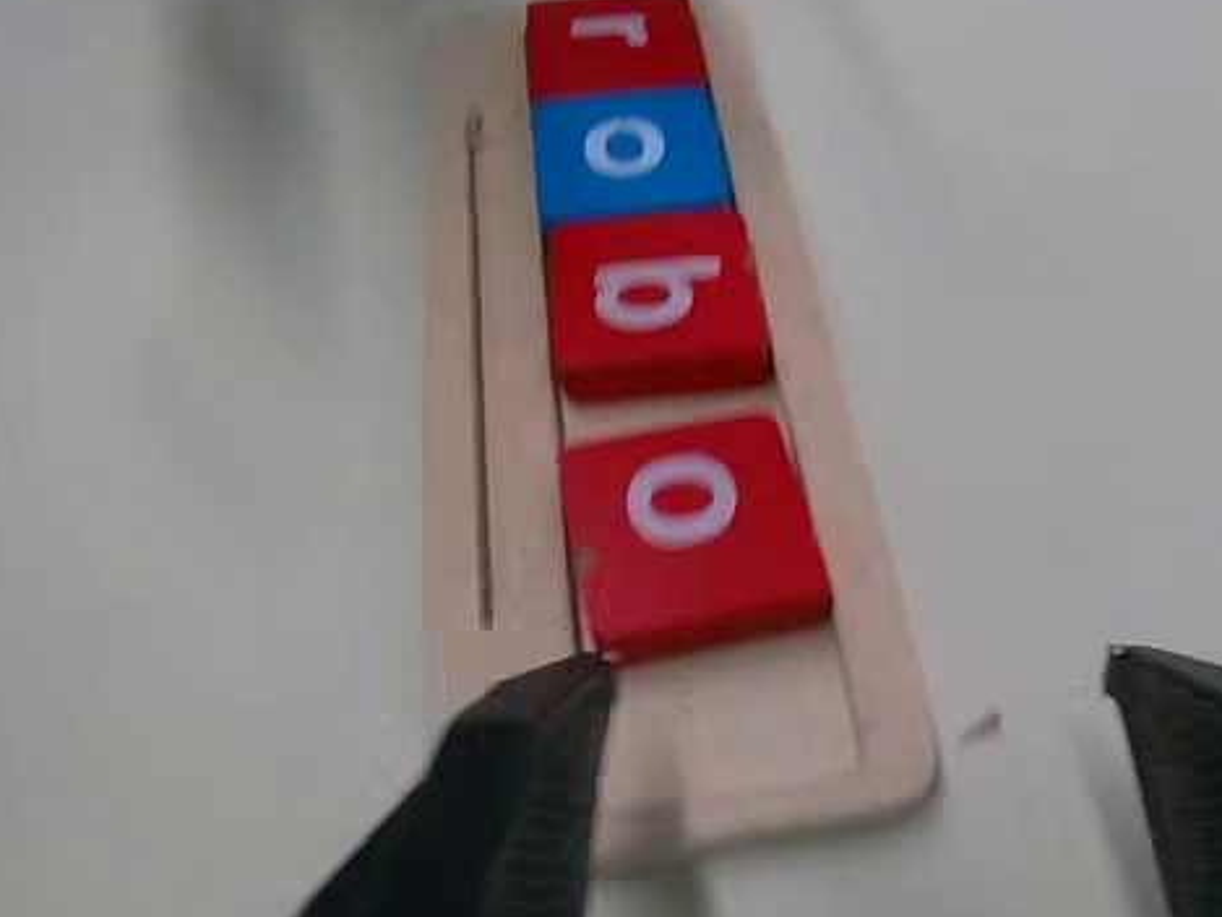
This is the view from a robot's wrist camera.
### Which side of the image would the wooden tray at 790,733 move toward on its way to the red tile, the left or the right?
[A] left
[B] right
A

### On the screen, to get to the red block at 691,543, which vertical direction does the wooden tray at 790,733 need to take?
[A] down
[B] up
B

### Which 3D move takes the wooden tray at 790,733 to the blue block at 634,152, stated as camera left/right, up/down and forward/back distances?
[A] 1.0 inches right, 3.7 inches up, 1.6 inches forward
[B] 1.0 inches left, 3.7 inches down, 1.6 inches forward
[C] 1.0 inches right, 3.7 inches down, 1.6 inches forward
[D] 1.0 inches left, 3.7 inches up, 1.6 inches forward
D

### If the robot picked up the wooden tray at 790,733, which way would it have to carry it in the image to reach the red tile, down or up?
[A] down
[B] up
B

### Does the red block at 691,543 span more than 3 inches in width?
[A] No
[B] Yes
A

